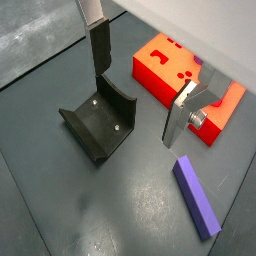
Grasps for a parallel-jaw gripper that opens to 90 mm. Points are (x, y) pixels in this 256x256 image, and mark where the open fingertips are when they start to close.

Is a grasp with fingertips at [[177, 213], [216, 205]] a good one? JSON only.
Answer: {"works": true}

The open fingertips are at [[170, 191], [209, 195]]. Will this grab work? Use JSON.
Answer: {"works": true}

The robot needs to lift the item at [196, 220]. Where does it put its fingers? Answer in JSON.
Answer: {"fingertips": [[173, 193], [212, 204]]}

